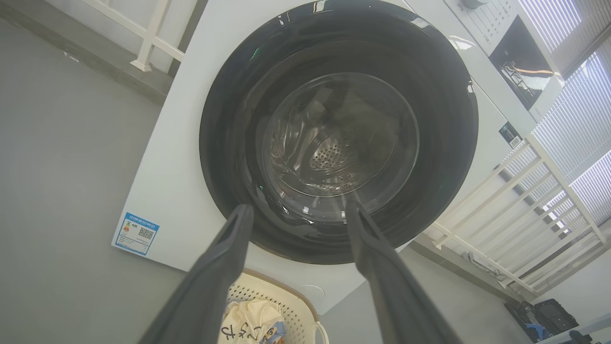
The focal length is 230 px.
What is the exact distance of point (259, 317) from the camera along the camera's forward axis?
0.514 meters

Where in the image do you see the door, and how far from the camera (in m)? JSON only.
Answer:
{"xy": [229, 143], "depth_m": 0.385}

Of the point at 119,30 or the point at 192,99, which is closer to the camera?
the point at 192,99

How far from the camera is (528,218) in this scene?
180.1cm

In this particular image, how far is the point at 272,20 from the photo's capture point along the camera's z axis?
0.307 metres

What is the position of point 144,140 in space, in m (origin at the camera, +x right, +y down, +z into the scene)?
(-0.613, -0.167, 0.866)

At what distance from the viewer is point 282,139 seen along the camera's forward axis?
453 millimetres

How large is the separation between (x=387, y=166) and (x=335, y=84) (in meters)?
0.203

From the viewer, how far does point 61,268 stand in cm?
43.9

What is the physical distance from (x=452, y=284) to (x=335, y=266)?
1493mm

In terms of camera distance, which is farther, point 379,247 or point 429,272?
point 429,272

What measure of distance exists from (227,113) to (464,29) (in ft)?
1.280

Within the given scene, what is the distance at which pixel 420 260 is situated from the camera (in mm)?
1644

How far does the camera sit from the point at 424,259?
1.686m

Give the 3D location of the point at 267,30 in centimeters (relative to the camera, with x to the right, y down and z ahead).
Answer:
(-5.3, -20.6, 30.8)

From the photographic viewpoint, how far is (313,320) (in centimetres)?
54.8

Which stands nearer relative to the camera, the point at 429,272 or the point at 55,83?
the point at 55,83

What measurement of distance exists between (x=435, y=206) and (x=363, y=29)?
356 millimetres
